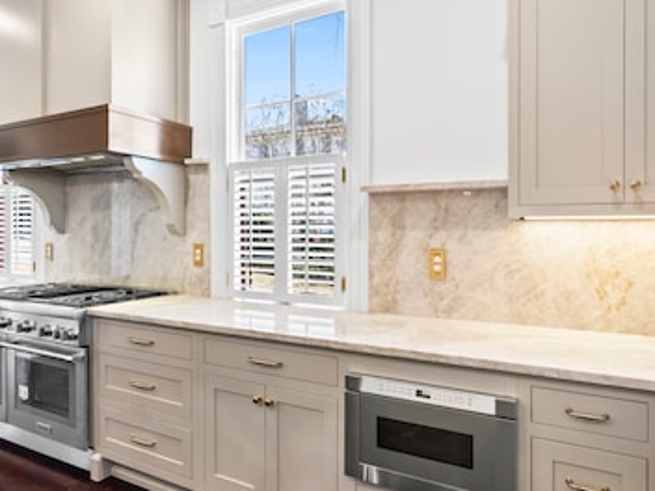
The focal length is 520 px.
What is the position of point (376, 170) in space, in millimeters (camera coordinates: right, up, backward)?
(250, 388, -2646)

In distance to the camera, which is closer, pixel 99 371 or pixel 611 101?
pixel 611 101

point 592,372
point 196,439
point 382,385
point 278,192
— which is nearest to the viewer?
point 592,372

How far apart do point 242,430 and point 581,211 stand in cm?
165

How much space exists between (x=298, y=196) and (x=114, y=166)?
4.59ft

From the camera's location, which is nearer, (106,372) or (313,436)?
(313,436)

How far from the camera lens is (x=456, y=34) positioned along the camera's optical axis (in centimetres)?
240

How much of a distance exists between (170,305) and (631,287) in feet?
7.30

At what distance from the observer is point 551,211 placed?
76.8 inches

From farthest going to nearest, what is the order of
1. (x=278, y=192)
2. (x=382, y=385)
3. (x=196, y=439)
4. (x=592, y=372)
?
(x=278, y=192), (x=196, y=439), (x=382, y=385), (x=592, y=372)

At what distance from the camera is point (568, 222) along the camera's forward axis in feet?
7.24

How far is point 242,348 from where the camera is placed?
2.30 m

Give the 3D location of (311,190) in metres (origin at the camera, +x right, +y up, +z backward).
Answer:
(-0.09, 0.30, -2.82)

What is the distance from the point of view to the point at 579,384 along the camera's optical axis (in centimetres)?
164

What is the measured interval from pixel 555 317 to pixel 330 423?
41.0 inches

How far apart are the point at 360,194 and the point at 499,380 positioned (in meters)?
1.23

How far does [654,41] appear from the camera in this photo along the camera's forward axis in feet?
5.76

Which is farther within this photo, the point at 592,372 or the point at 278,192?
the point at 278,192

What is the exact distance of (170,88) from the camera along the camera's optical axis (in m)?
3.20

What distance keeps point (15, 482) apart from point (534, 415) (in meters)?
2.70

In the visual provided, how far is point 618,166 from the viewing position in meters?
1.83

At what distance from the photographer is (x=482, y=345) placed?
1.95m

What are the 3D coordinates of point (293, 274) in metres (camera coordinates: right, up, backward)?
(-0.19, -0.15, -2.89)
